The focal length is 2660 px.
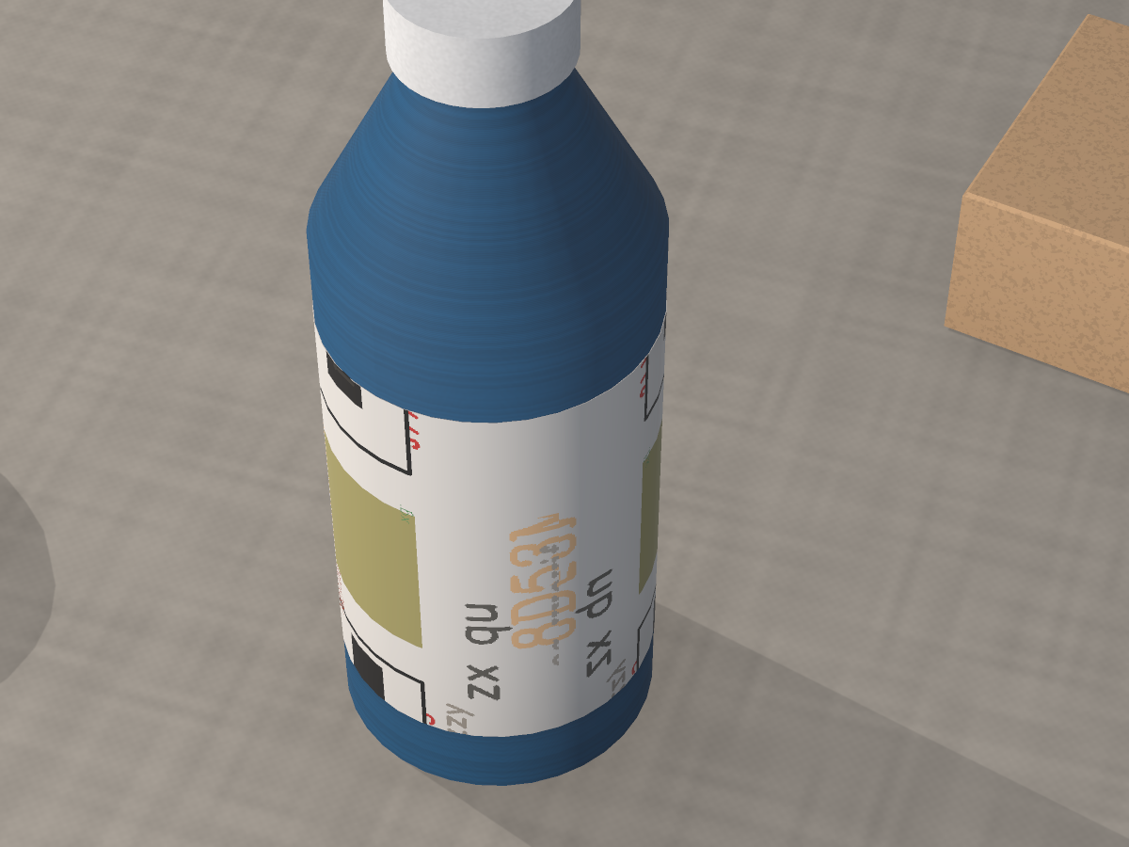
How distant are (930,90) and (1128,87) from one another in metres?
0.07

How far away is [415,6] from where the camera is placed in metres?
0.40

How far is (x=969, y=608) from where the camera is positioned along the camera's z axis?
525 mm

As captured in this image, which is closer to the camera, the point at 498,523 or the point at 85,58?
the point at 498,523

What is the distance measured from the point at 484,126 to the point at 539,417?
51 mm

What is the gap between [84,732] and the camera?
0.50 meters

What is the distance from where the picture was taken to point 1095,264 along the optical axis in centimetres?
54.8

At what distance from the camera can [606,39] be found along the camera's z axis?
65.3 cm

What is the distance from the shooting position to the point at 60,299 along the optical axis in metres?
0.59

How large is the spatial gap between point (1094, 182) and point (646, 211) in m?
0.16

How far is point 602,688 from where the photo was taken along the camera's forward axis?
1.594 ft

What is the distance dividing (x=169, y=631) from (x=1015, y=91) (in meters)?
0.25

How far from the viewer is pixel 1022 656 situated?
1.696ft

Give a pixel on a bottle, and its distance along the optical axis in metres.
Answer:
[492, 396], 0.422 metres

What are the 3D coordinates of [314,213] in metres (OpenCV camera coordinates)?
(-0.041, -0.034, 0.433)

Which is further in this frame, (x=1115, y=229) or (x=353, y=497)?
(x=1115, y=229)

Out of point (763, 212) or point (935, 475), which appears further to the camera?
point (763, 212)

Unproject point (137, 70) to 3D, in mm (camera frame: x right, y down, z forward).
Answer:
(-104, -86, 645)
